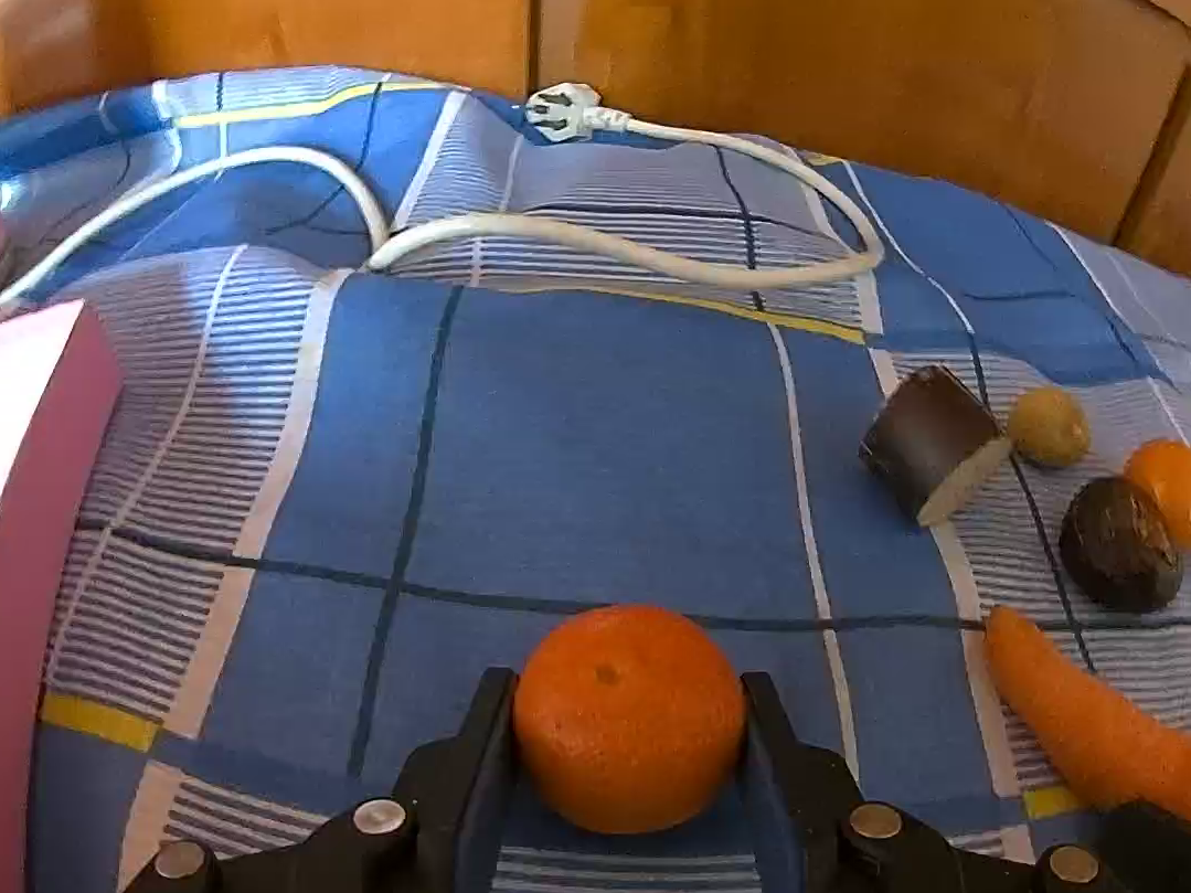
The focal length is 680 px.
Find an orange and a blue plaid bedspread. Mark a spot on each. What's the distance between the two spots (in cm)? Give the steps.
Orange: pixel (626, 705), depth: about 9.5 cm
Blue plaid bedspread: pixel (355, 491), depth: about 14.8 cm
Difference in the image plane: about 7.0 cm
Depth difference = 14.8 - 9.5 = 5.3 cm
Distance = sqrt(difference in the image plane^2 + depth difference^2) = sqrt(7.0^2 + 5.3^2) = 8.8 cm
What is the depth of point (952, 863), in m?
0.067
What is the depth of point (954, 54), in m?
0.267
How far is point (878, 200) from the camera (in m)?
0.279
